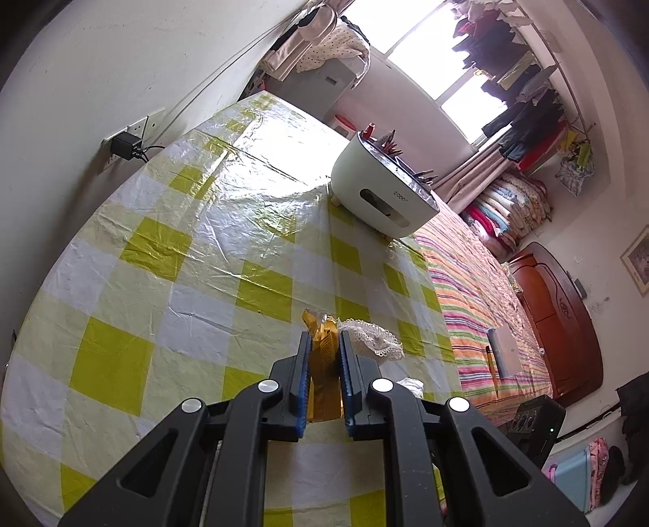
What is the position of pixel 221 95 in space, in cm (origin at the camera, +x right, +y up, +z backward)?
(-46.3, 81.2, -83.2)

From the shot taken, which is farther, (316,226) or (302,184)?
(302,184)

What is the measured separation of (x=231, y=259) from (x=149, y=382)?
0.140 m

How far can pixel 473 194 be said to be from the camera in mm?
2362

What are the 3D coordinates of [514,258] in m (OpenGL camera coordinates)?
(2.071, 0.181, -2.130)

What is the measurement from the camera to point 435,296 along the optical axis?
48.9 cm

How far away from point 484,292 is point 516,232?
209.3 centimetres

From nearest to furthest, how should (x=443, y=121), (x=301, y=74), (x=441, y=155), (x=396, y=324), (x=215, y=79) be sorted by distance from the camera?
(x=396, y=324)
(x=215, y=79)
(x=301, y=74)
(x=443, y=121)
(x=441, y=155)

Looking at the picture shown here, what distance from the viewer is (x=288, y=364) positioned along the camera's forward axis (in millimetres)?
89

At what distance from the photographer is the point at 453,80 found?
68.99 inches

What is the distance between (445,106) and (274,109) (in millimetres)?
2456

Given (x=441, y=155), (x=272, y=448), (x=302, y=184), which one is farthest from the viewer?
(x=441, y=155)

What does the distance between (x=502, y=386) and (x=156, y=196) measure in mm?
785

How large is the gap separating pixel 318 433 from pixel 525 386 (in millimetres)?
972

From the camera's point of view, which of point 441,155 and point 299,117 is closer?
point 299,117

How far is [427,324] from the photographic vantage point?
401 mm

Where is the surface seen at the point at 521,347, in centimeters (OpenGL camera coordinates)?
(97.2, -35.6, -90.5)

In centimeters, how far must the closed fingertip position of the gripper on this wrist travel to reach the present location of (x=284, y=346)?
9.7

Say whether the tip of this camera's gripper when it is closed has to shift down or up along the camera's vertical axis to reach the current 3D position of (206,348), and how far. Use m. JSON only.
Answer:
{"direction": "down", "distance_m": 0.021}

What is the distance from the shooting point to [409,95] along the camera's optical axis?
6.341 feet

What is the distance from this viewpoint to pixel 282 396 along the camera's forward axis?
7.3 centimetres

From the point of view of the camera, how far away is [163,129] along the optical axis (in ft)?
1.786

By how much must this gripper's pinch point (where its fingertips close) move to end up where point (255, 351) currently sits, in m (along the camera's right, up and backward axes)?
(-0.057, -0.028, -0.065)

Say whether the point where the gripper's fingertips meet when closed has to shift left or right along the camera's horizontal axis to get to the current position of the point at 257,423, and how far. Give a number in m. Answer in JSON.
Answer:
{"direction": "left", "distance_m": 0.018}

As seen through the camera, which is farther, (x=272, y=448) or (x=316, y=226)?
(x=316, y=226)

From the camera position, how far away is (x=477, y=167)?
2.241 m

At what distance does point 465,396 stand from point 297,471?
0.383 metres
